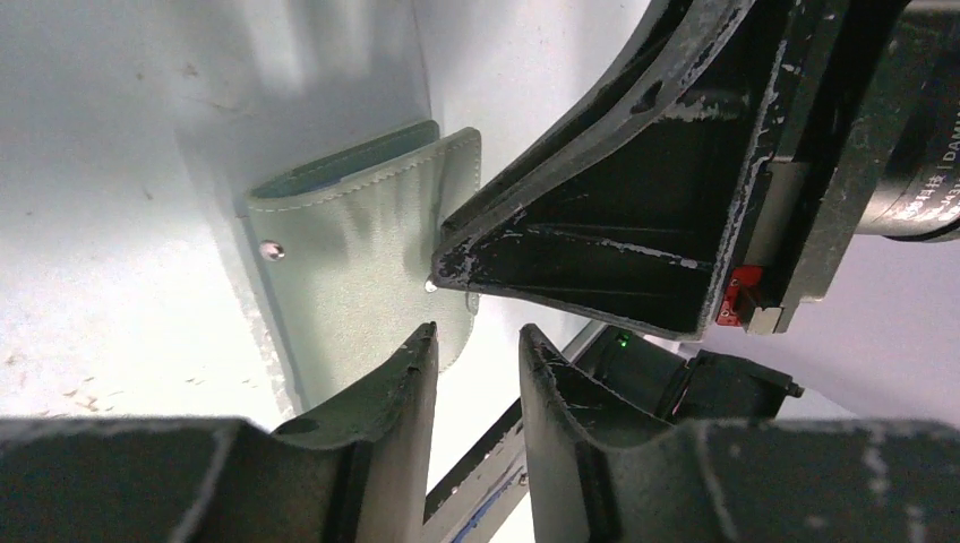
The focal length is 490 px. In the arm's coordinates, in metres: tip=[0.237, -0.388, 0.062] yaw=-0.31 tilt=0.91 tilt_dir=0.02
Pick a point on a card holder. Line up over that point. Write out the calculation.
Card holder: at (348, 215)
Spot straight below the gripper: (385, 282)
Offset right in the image ≈ -0.012 m
Offset up in the image ≈ 0.033 m
Image right, in the arm's axes = (cos(yaw), sin(yaw)) = (cos(-0.31), sin(-0.31)) = (0.952, -0.305)
Image up, in the arm's axes = (-sin(yaw), cos(yaw)) = (0.305, 0.952)
Move = offset right × image right + offset up × image up = -0.012 × (0.952, -0.305) + 0.033 × (0.305, 0.952) = (-0.001, 0.035) m
Target = tip + move = (0.237, -0.388) + (-0.001, 0.035) = (0.236, -0.353) m
Length of the move = √((-0.001)² + 0.035²) = 0.035 m
Already lined up (within 0.02 m)? 0.035 ≥ 0.02, so no
